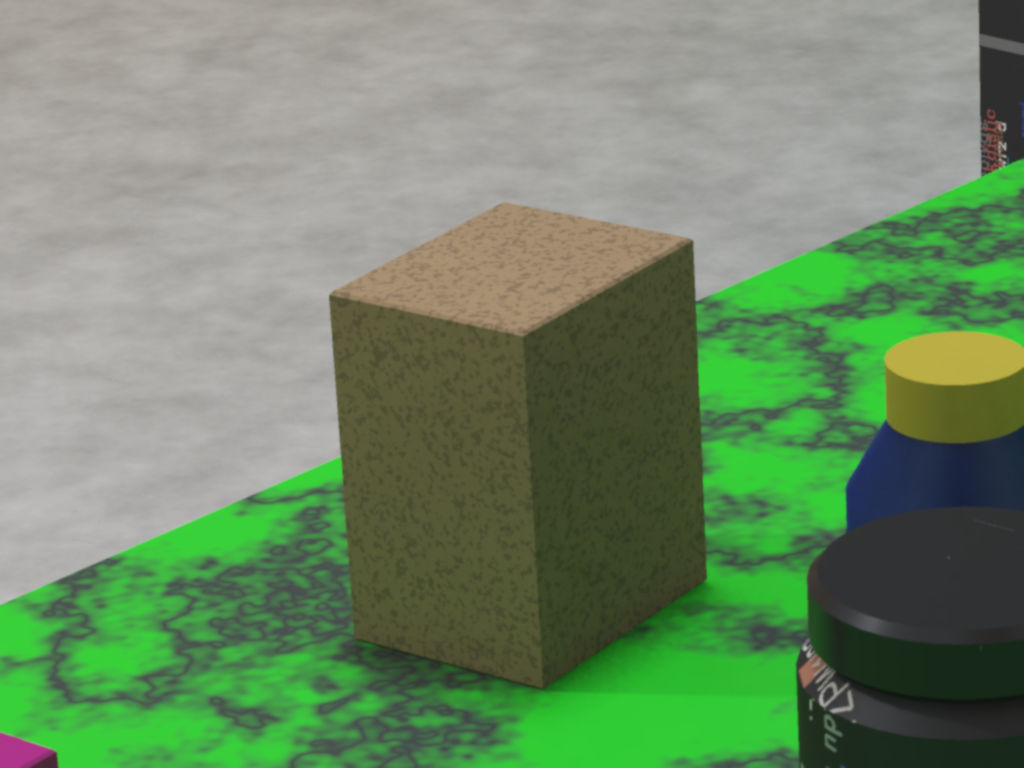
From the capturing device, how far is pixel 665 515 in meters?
1.039

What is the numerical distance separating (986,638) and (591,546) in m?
0.228

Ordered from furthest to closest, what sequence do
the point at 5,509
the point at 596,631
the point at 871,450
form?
the point at 5,509 > the point at 596,631 > the point at 871,450

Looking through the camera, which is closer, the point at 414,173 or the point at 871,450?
the point at 871,450

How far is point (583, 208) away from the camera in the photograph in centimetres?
318.5

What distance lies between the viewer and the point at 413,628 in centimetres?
102.7

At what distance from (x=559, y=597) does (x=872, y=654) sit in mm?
210

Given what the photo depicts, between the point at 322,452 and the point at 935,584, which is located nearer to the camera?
the point at 935,584

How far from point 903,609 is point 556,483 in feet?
0.661

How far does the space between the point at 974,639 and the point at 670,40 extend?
2762mm

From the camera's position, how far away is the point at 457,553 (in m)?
1.011

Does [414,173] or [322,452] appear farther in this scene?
[414,173]

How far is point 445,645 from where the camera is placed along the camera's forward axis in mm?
1023

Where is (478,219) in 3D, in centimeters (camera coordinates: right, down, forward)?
(-0.8, -3.9, 104.6)

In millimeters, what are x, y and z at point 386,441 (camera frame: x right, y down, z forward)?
(-29, 13, 1012)

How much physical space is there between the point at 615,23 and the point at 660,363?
2581mm

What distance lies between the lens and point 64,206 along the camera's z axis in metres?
3.250

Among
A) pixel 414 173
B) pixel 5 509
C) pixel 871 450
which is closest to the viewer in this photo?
pixel 871 450

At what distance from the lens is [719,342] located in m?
1.203

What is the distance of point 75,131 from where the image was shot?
3.409 m

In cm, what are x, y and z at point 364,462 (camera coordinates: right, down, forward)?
(-3.4, 1.8, 101.8)

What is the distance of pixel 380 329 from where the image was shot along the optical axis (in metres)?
1.001
